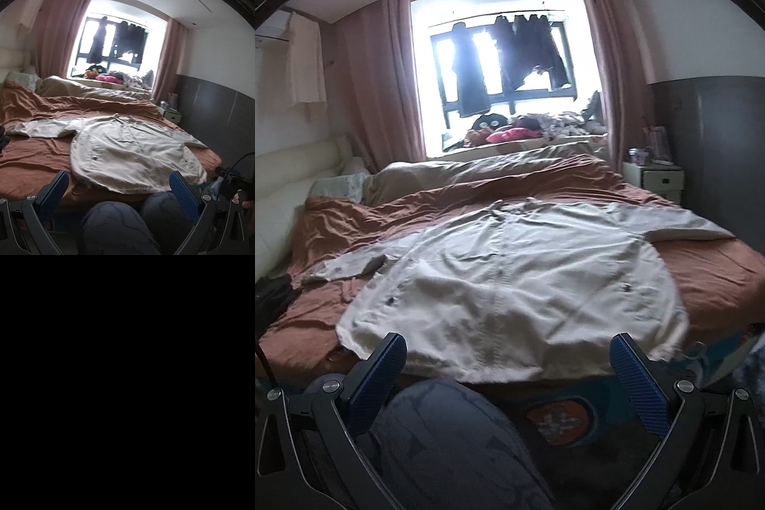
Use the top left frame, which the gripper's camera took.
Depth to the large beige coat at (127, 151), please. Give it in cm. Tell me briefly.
From the viewpoint of this photo, the large beige coat at (127, 151) is 52.0cm away.
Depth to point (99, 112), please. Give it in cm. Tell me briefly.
From the viewpoint of this photo, point (99, 112) is 102.2cm away.
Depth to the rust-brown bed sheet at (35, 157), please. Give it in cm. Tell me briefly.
From the viewpoint of this photo, the rust-brown bed sheet at (35, 157) is 35.8cm away.
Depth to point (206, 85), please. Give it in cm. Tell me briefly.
From the viewpoint of this photo, point (206, 85) is 157.6cm away.
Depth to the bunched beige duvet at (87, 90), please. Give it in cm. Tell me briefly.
From the viewpoint of this photo, the bunched beige duvet at (87, 90) is 131.8cm away.
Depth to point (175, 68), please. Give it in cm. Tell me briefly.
From the viewpoint of this photo, point (175, 68) is 201.7cm away.
